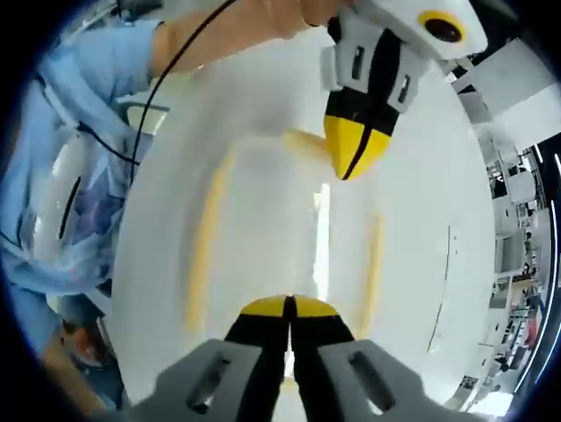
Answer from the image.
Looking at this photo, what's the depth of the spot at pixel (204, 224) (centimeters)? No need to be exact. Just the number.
19
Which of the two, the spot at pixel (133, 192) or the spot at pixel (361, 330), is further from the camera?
spot at pixel (361, 330)
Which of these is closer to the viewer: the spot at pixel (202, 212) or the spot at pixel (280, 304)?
spot at pixel (280, 304)
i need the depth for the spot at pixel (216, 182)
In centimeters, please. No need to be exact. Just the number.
20
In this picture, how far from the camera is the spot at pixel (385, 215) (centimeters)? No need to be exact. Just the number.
25
